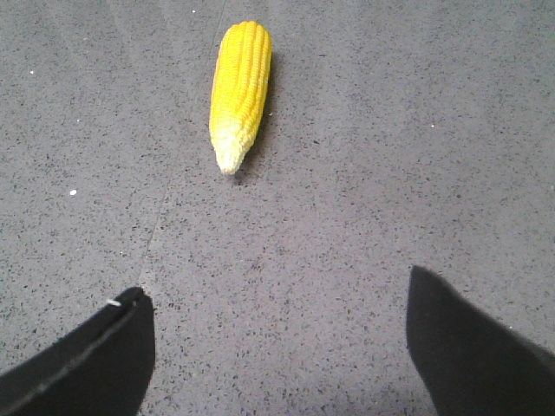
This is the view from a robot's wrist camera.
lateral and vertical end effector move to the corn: Left: 3.4 centimetres, up: 2.6 centimetres.
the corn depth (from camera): 36.3 centimetres.
